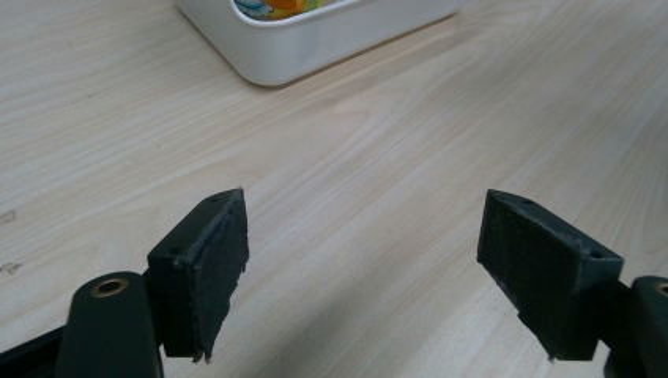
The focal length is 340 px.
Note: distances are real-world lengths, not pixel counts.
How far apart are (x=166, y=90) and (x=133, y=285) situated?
6.85 inches

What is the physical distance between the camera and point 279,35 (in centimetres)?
17.8

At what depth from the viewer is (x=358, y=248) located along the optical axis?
0.550ft

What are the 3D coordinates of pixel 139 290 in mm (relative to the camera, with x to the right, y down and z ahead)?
(-36, 19, 64)

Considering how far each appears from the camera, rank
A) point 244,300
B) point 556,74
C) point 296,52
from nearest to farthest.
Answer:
point 244,300, point 296,52, point 556,74

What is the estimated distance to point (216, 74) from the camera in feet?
0.720

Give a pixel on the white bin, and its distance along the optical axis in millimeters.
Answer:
[315,48], 202 millimeters

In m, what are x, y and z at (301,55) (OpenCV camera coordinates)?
(-0.018, -0.078, 0.199)

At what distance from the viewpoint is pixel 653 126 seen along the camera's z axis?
246mm

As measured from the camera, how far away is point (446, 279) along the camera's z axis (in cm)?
16.4

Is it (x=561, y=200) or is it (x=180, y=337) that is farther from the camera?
(x=561, y=200)

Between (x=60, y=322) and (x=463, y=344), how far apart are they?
168 mm

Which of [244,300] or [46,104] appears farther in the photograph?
[46,104]

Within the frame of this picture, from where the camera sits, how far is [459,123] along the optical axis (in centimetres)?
22.3

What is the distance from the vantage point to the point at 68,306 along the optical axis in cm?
13.8

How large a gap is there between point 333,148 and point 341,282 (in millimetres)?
78

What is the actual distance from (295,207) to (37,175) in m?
0.128

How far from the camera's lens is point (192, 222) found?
3.05 inches
